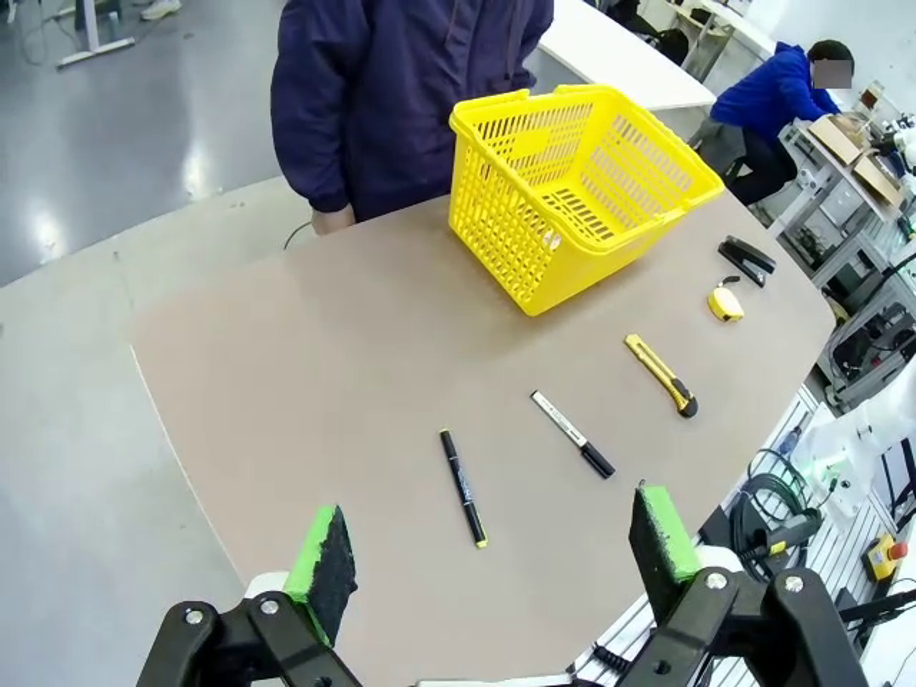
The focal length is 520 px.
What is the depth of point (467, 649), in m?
0.453
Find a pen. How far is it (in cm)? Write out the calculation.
Position in the image: (587, 450)
Edge pixels: (533, 392), (610, 475)
Size in the image = sqrt((610 - 533)^2 + (475 - 392)^2) = 113 px
Real size: about 13.7 cm
Depth = focal length * real size / size in the image = 520 * 13.7 / 113 = 63.0 cm
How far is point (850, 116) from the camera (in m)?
1.789
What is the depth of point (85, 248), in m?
1.513
